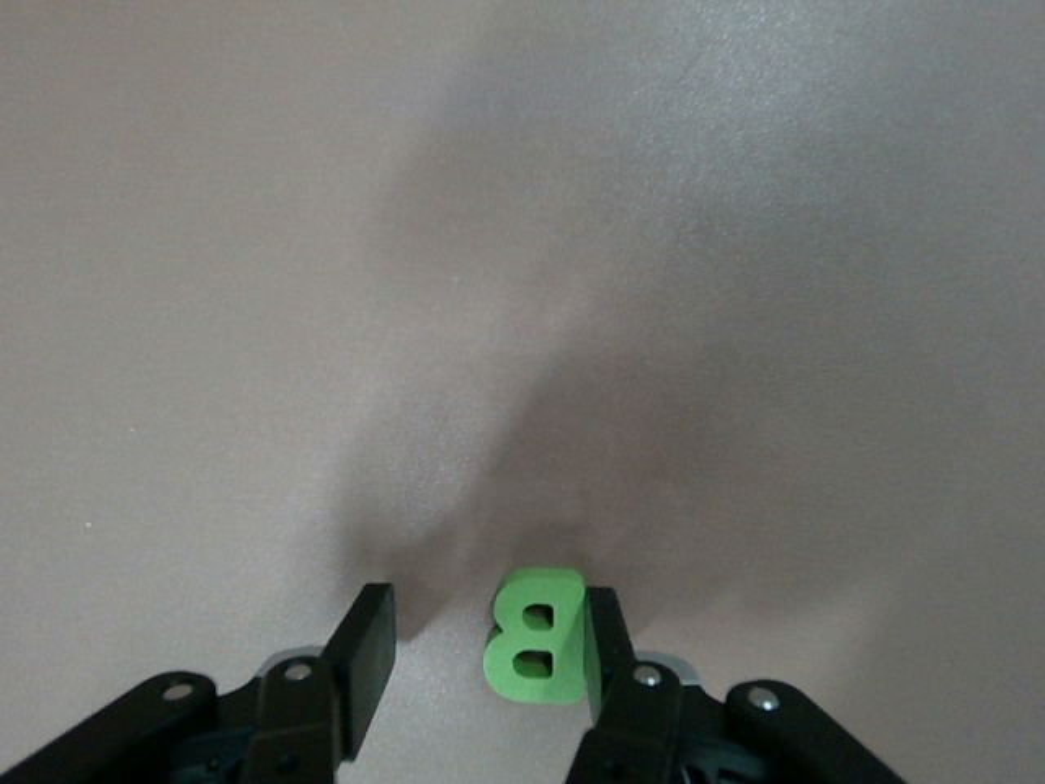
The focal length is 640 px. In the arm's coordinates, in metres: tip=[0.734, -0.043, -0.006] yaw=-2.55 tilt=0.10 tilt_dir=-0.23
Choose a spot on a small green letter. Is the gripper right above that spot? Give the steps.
Small green letter: at (534, 649)
Spot straight below the gripper: (487, 638)
Offset right in the picture ≈ 0.012 m
Offset up in the picture ≈ 0.000 m
Picture right, in the arm's axes = (cos(yaw), sin(yaw)) = (cos(-2.55), sin(-2.55)) = (-0.830, -0.558)
Picture up, in the arm's axes = (-sin(yaw), cos(yaw)) = (0.558, -0.830)
Move = offset right * picture right + offset up * picture up = 0.012 * (-0.830, -0.558) + 0.000 * (0.558, -0.830) = (-0.010, -0.007) m
Goal = tip + move = (0.734, -0.043) + (-0.010, -0.007) = (0.724, -0.050) m
Length of the move = sqrt((-0.010)^2 + (-0.007)^2) = 0.012 m
Lined up (within 0.02 m)? 0.012 < 0.02, so yes
